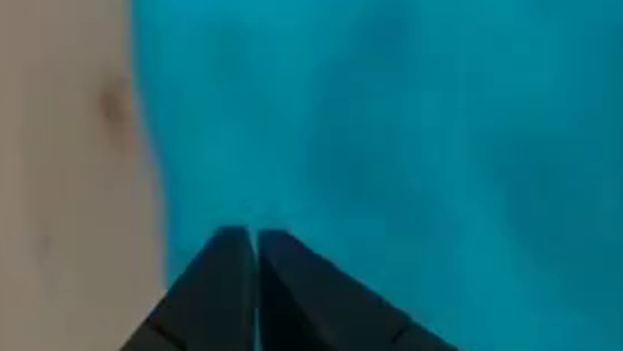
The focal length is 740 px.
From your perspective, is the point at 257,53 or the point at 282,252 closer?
the point at 282,252

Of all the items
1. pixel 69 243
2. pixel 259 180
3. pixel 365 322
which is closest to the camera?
pixel 365 322

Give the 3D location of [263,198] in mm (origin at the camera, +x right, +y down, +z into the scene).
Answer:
(-9, 4, 139)

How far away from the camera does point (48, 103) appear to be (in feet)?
0.70

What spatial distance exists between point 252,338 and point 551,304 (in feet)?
0.27

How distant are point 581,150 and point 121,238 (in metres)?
0.12

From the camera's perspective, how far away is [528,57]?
0.15 metres

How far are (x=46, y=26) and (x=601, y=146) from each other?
0.16m

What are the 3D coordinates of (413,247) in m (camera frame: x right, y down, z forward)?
(0.018, 0.013, 0.141)

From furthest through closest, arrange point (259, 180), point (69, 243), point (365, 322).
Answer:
point (69, 243) → point (259, 180) → point (365, 322)

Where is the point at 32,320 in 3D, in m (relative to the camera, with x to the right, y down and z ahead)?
(-0.078, 0.041, 0.200)

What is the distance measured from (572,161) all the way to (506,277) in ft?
0.08

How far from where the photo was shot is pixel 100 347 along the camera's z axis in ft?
0.64

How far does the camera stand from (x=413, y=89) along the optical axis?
14.8 centimetres

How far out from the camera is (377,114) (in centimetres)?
14.6

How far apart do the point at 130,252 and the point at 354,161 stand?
0.09m

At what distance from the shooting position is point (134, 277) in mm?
199

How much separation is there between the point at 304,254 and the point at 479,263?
5.4 centimetres

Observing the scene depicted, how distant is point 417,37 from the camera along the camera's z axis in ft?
0.49

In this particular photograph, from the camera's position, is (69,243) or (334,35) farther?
(69,243)

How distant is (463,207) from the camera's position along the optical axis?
144 millimetres

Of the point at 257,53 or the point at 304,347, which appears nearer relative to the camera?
the point at 304,347

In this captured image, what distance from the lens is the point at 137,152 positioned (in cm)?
20.7
